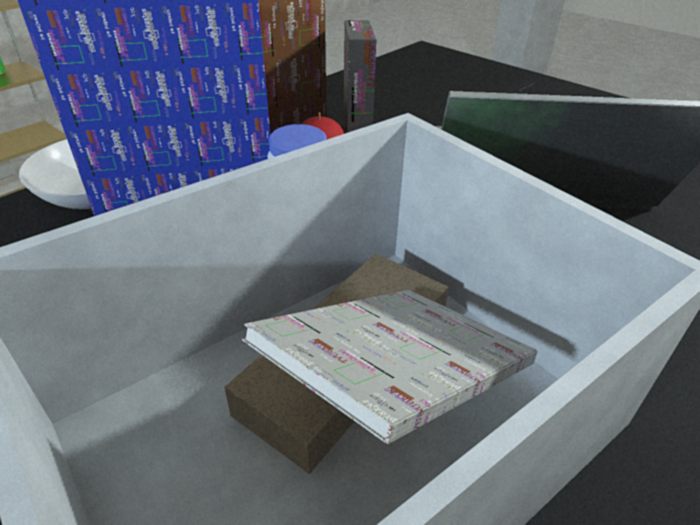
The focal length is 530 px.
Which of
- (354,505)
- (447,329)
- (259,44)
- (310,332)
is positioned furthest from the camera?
(259,44)

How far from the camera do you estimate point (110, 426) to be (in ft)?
1.430

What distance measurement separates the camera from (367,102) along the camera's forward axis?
75.3 centimetres

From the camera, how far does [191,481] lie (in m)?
0.400

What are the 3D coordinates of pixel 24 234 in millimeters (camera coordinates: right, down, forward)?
(-396, -35, 641)

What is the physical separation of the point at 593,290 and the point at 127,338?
1.241ft

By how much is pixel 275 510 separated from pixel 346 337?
141mm

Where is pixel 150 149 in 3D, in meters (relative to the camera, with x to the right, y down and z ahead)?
(-0.203, -0.116, 0.539)

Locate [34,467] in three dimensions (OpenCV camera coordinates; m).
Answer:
(-0.157, 0.102, 0.263)

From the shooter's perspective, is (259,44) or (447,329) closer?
(447,329)

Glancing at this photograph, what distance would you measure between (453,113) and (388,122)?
0.097 meters

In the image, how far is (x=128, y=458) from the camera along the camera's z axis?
41.4 centimetres

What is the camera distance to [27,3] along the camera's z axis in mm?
439

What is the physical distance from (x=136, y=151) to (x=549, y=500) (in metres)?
0.490

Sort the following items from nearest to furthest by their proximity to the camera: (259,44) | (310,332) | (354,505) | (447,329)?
(310,332) → (354,505) → (447,329) → (259,44)

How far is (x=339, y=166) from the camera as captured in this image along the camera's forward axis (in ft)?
1.594

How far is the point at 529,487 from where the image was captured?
318 mm

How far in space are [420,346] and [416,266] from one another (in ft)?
0.729

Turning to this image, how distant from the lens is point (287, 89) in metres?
0.790

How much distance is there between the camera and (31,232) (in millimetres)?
644

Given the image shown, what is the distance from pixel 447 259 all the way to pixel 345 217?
0.114 meters

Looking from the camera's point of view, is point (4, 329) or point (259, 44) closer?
point (4, 329)

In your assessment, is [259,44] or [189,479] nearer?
[189,479]
